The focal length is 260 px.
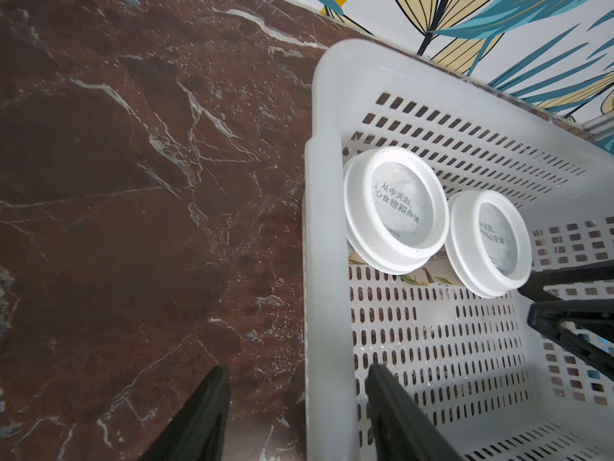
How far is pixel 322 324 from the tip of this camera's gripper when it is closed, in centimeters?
2.3

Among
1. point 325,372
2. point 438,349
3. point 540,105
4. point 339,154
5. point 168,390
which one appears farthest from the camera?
point 540,105

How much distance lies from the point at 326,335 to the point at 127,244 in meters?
0.141

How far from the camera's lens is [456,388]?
0.782 ft

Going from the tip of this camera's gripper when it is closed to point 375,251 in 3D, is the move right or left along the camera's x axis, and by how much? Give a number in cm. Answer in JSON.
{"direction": "right", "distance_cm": 4.1}

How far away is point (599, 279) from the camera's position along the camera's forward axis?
0.624ft

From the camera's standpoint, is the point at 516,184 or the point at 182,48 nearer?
the point at 182,48

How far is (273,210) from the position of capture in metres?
0.207

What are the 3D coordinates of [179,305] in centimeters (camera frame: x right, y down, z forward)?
(-8.2, 4.5, 16.3)

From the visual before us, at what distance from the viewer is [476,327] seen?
0.880 feet

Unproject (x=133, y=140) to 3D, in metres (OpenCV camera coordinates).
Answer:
(-0.120, -0.058, 0.174)

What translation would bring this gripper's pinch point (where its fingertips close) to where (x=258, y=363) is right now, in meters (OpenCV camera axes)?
(-0.030, 0.034, 0.079)

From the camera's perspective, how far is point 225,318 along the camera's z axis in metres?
0.173

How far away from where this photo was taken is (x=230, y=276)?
0.592 ft

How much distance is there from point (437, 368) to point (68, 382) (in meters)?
0.266

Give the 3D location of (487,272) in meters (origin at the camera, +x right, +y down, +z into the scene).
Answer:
(0.115, 0.025, 0.169)

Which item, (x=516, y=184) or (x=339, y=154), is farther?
(x=516, y=184)

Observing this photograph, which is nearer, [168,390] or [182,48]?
[168,390]

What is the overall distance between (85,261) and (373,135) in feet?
0.645

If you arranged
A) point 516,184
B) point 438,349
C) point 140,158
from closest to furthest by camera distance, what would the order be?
point 140,158 < point 438,349 < point 516,184

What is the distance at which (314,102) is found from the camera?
112 mm

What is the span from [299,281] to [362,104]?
123 mm

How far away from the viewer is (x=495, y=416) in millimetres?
249

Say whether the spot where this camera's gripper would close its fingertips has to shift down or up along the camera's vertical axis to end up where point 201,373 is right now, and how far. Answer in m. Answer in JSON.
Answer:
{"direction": "down", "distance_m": 0.033}

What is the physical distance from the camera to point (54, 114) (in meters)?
0.157

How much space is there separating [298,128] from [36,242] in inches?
7.79

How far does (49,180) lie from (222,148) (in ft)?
0.351
